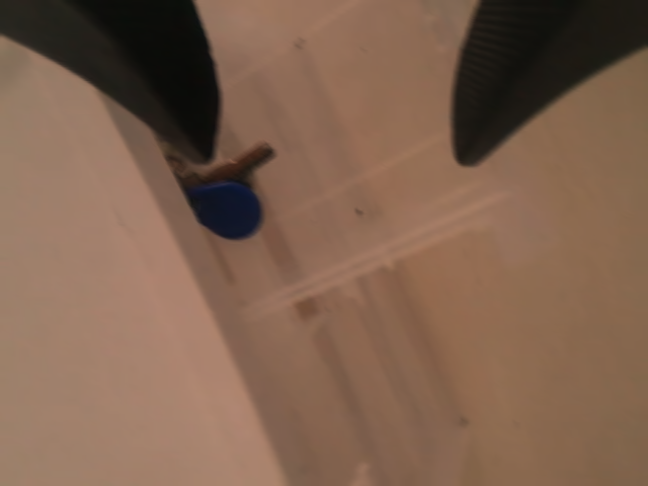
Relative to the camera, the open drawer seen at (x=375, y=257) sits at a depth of 41.4 centimetres.
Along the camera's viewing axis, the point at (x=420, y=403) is 37.1 centimetres out.
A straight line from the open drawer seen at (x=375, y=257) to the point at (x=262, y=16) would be 20.8 centimetres long.
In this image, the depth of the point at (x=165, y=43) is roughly 9.1 centimetres.
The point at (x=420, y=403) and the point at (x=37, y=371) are 25.0 centimetres apart.
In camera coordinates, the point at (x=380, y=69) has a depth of 37.0 centimetres.
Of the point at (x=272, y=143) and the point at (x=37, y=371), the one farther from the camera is the point at (x=272, y=143).
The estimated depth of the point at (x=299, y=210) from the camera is 42.7 centimetres.
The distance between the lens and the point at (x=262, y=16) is 39.0 centimetres.
